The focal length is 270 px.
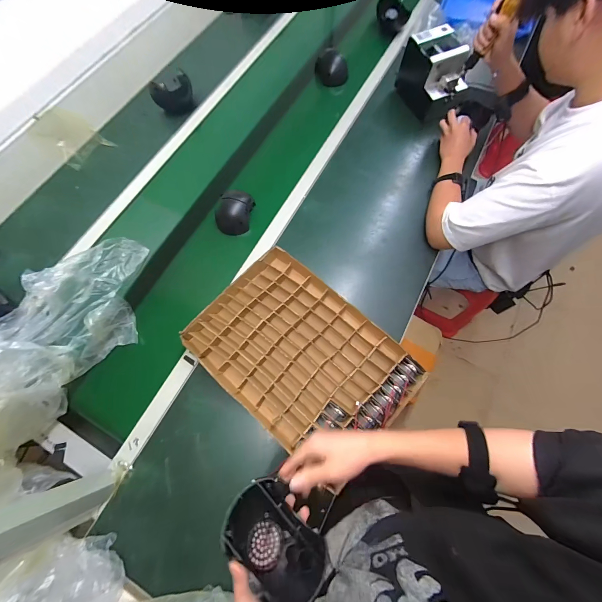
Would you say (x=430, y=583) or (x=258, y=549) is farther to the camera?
(x=258, y=549)

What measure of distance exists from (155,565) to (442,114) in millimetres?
1335

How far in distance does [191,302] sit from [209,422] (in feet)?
1.137

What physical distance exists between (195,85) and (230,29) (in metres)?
0.279

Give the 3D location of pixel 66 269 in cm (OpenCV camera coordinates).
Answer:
(-57.1, -7.6, 66.8)

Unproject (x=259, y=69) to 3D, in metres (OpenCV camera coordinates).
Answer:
(-0.153, -0.862, 1.021)

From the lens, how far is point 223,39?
3.856 ft

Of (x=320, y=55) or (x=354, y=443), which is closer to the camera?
(x=354, y=443)

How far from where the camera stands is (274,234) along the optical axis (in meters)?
0.756

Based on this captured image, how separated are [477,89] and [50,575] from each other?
4.815 ft

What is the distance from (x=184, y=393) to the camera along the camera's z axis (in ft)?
2.011

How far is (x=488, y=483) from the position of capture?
31.2 centimetres

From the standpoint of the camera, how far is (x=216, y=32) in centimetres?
113.9

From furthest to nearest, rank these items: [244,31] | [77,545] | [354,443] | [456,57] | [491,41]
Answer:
[244,31], [456,57], [491,41], [77,545], [354,443]

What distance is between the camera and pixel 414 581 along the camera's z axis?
23.6 centimetres

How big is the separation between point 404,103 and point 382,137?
117mm

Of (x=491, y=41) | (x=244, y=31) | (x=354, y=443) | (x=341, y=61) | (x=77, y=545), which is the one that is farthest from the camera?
(x=244, y=31)

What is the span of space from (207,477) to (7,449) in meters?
0.451

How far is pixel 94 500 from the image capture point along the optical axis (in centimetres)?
53.1

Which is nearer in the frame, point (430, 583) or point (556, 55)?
point (430, 583)

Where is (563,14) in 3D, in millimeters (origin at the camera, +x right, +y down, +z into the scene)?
(443, -483, 463)

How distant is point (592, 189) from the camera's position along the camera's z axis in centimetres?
47.2

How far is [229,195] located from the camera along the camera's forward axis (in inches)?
29.11
